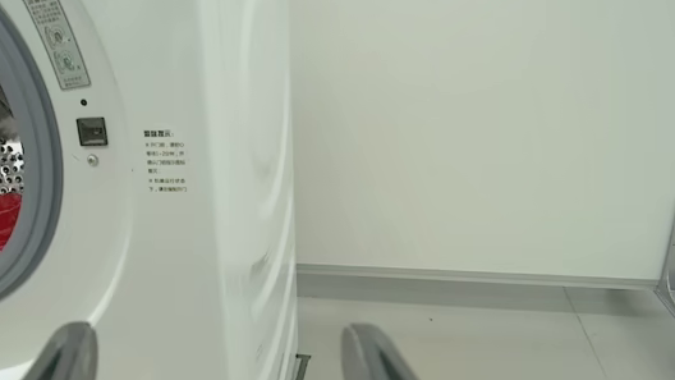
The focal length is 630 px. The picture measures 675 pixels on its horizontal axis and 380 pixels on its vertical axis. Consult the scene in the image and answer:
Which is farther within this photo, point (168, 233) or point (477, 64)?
point (477, 64)

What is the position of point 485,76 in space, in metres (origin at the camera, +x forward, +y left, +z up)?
(0.987, -0.195, 0.150)

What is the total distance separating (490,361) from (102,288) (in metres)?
0.676

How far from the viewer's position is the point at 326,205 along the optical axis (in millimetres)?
1052

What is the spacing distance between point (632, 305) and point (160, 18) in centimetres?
102.0

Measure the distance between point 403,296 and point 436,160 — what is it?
279mm

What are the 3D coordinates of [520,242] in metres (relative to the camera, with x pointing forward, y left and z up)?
(1.068, -0.280, -0.087)

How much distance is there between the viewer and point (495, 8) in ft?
3.148

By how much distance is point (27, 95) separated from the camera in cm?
44.0

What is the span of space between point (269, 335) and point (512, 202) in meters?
0.517

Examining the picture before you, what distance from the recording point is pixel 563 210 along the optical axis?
105.0 centimetres

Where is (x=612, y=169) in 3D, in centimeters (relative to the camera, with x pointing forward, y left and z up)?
(102.8, -38.6, 2.1)

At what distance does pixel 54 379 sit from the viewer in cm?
8.6

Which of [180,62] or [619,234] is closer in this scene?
[180,62]

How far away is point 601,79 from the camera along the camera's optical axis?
0.986 m

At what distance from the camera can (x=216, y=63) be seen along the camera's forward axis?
437mm

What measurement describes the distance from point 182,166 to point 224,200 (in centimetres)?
4.0

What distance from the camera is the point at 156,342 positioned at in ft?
1.580

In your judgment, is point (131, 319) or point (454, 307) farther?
point (454, 307)

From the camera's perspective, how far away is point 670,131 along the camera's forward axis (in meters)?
1.009

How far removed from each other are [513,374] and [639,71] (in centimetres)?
43.9
